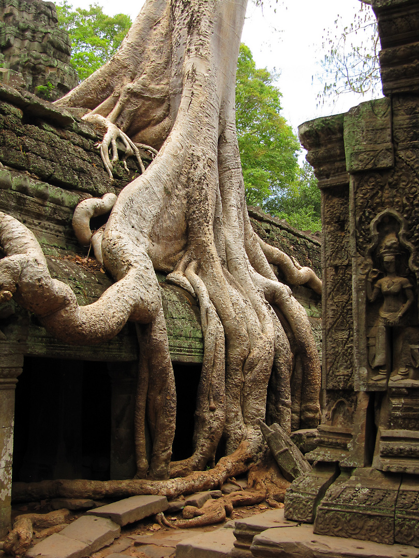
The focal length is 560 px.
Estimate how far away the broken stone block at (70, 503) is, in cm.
430.1
